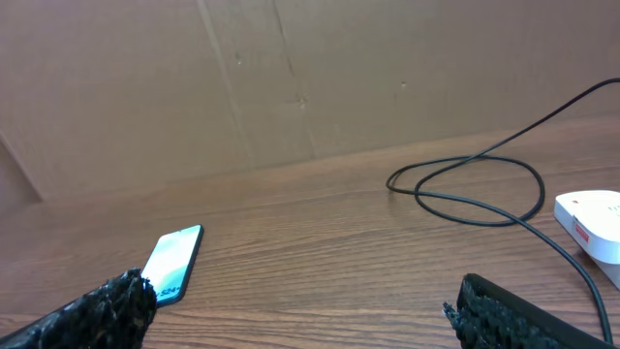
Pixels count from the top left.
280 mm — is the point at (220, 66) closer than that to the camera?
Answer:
no
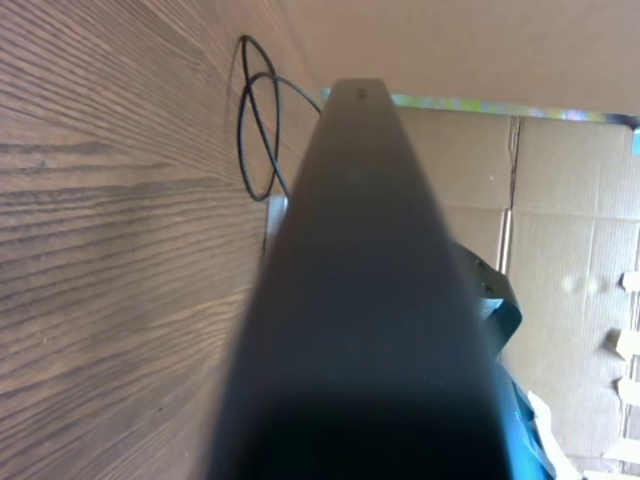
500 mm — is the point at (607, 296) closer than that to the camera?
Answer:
no
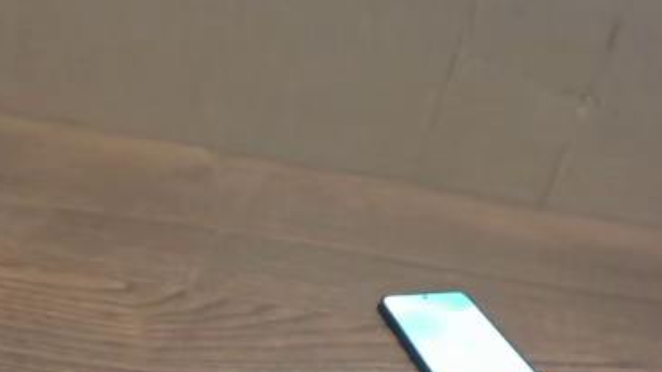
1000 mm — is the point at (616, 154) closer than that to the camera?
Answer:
yes
